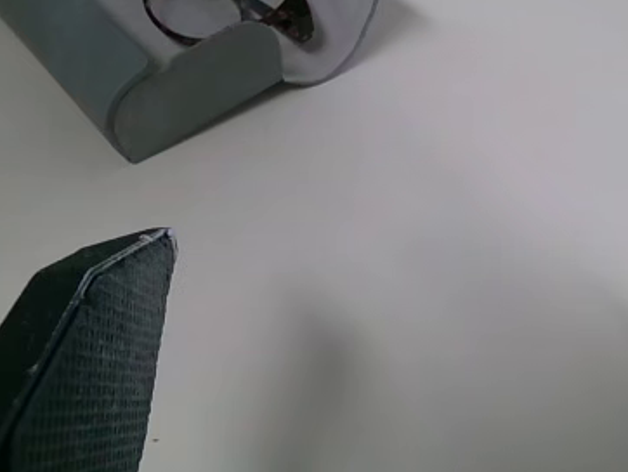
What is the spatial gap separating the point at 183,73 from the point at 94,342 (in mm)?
137

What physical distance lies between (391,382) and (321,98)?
4.33 inches

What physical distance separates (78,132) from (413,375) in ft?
0.421

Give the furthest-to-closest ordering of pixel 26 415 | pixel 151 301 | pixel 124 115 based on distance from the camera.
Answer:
pixel 124 115 > pixel 151 301 > pixel 26 415

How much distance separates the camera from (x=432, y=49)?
0.829 feet

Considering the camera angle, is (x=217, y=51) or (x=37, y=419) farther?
(x=217, y=51)

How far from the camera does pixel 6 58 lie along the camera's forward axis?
239 millimetres

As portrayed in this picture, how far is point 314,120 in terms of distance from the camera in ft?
0.734

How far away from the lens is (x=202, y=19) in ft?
0.857

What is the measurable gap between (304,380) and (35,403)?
0.322 feet

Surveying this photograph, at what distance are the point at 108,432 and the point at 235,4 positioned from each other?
21.4 centimetres

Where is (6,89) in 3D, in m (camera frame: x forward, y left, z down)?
(0.227, 0.100, -0.048)

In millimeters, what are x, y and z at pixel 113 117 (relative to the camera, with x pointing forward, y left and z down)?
(196, 56, -34)

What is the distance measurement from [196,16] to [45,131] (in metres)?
0.080

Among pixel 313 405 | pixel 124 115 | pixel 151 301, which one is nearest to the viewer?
pixel 151 301

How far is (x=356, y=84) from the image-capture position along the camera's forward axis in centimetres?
23.7

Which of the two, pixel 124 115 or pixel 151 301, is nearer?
pixel 151 301

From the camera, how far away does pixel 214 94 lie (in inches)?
8.29

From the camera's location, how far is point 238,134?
218mm

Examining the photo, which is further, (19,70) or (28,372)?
(19,70)

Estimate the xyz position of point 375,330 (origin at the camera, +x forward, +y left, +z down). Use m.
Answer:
(0.167, -0.015, 0.023)

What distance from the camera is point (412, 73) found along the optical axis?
24.2 centimetres

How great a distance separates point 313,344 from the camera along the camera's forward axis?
0.536 ft
